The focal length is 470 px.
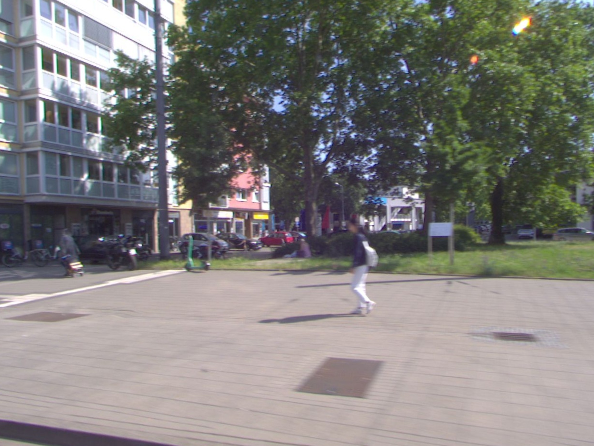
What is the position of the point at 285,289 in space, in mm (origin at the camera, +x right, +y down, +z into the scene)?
(-260, 1525, 11178)

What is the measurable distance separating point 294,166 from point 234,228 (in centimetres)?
1573

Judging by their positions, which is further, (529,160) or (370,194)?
(370,194)

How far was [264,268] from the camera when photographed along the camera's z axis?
50.4 ft

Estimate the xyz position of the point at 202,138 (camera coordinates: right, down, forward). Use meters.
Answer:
(-4.28, -3.68, 21.76)

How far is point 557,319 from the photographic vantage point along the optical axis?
756cm

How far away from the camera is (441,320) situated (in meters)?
7.53

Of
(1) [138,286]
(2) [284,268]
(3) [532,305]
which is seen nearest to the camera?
(3) [532,305]

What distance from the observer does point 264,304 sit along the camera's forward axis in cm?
945

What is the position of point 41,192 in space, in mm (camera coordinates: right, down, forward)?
(-13786, -1579, 25680)

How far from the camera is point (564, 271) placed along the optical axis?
1268cm

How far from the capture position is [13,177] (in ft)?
84.0

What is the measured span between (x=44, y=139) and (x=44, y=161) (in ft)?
3.80

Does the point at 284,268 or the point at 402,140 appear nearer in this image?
the point at 284,268

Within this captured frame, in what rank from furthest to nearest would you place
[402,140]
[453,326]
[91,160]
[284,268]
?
[91,160]
[402,140]
[284,268]
[453,326]

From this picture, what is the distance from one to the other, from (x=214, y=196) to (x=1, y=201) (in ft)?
45.8

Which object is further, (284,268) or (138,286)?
(284,268)

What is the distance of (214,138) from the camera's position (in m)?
18.7

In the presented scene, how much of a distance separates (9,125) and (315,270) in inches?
807

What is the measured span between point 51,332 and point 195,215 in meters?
34.3

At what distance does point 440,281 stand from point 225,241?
24071mm

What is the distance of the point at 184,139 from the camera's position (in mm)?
21772

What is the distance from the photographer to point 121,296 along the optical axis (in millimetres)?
10876
